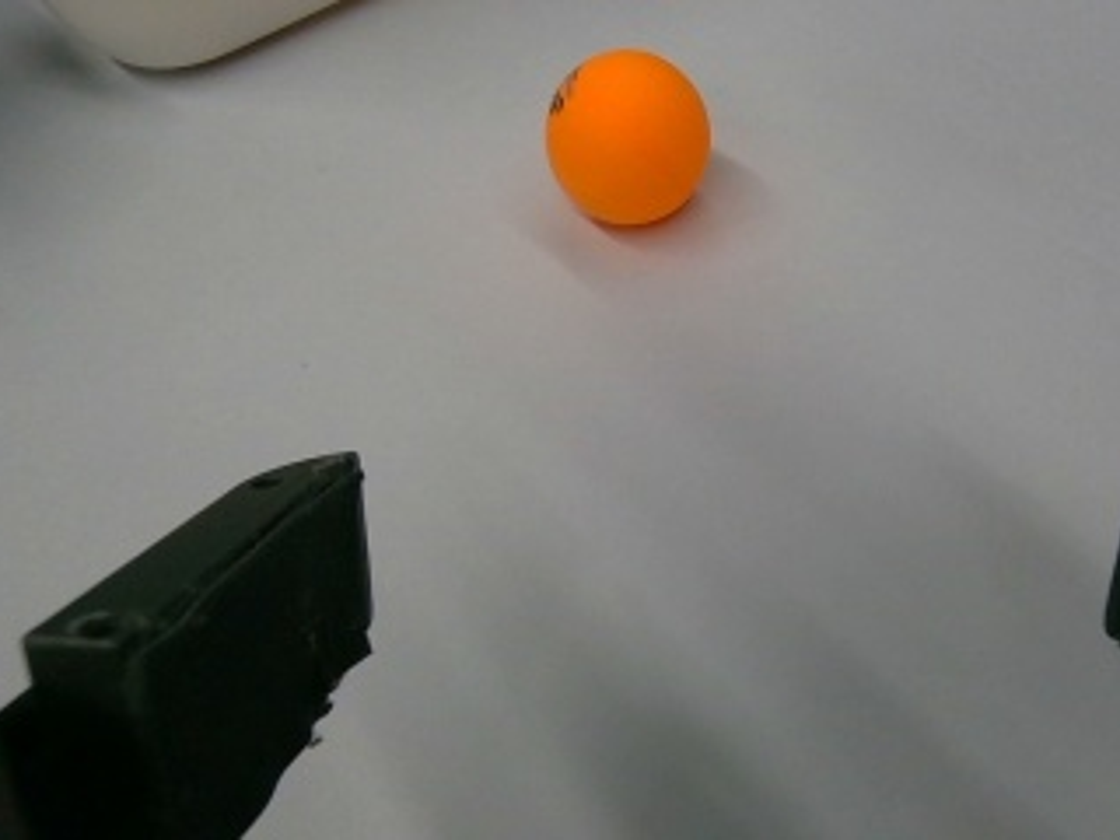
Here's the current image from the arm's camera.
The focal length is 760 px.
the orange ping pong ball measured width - 38 mm
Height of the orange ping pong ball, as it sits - 37 mm
